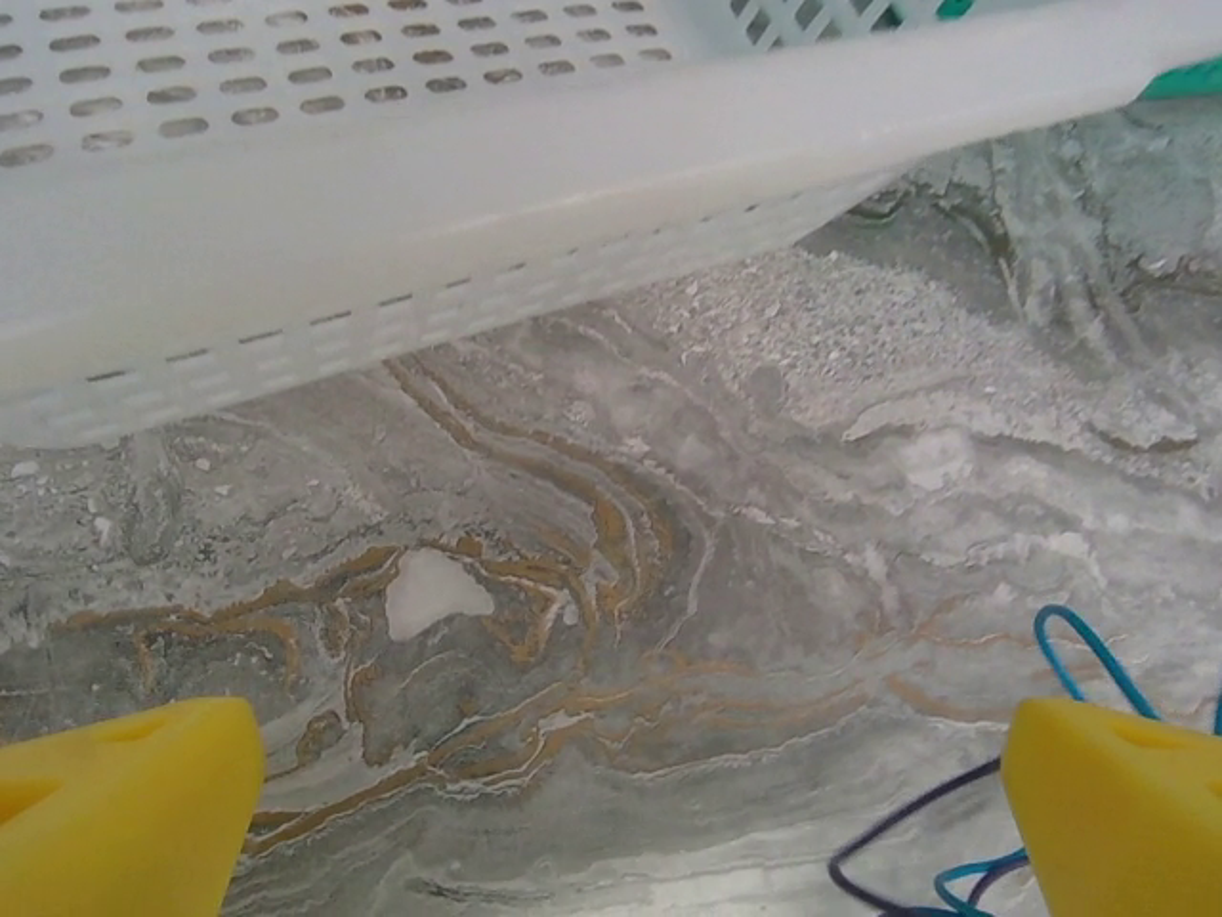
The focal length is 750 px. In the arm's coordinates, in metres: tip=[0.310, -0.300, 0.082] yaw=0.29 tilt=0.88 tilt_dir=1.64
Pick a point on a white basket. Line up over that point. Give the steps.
White basket: pixel (264, 195)
Where the gripper would land: (549, 757)
Gap right in the picture ≈ -0.042 m
Gap up in the picture ≈ 0.038 m
Picture right, in the arm's axes = (cos(yaw), sin(yaw)) = (cos(0.29), sin(0.29)) = (0.958, 0.286)
Picture up, in the arm's axes = (-sin(yaw), cos(yaw)) = (-0.286, 0.958)
Move = gap right × picture right + gap up × picture up = -0.042 × (0.958, 0.286) + 0.038 × (-0.286, 0.958) = (-0.051, 0.024) m
Goal = tip + move = (0.310, -0.300) + (-0.051, 0.024) = (0.259, -0.276) m
Length of the move = √((-0.051)² + 0.024²) = 0.056 m
Lined up before moving (within 0.02 m)? 0.056 ≥ 0.02, so no
